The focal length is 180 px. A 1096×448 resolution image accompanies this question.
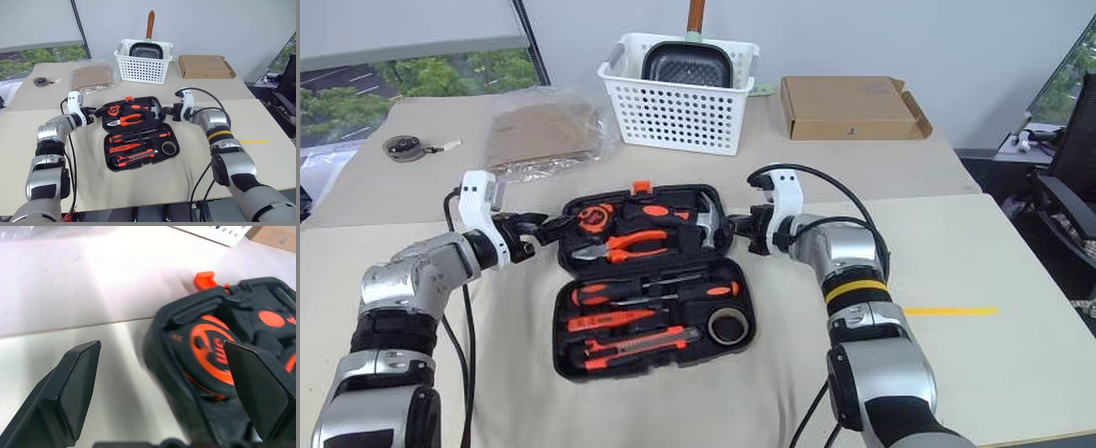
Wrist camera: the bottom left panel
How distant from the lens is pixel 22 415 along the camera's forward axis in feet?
0.179

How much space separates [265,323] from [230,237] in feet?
0.695

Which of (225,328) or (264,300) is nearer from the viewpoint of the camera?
(225,328)

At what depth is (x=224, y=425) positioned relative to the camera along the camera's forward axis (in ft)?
0.351

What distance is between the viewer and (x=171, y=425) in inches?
4.48

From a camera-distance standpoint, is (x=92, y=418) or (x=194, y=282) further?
(x=194, y=282)

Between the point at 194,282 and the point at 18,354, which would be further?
the point at 194,282

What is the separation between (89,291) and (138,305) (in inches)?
1.63

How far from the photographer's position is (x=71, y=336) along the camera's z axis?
12.2 centimetres

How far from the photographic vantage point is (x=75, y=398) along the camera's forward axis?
0.070 meters

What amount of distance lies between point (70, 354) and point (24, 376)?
0.141 feet

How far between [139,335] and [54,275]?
0.270 ft

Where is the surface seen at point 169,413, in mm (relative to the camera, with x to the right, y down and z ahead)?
(14, 48, 118)

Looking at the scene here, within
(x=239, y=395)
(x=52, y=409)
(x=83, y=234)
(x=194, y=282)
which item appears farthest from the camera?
(x=194, y=282)

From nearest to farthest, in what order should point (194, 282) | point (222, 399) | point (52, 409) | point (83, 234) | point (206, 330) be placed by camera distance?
point (52, 409) < point (222, 399) < point (206, 330) < point (83, 234) < point (194, 282)

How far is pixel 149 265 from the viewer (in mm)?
196

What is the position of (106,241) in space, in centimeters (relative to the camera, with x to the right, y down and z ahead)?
(-4.3, -10.1, 19.1)

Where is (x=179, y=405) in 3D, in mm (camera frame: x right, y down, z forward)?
(20, 42, 114)

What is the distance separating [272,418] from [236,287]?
0.524ft

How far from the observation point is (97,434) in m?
0.095

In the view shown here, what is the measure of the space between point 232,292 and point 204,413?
125 millimetres

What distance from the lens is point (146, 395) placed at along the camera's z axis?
0.118m

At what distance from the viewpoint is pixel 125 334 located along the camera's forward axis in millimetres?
136
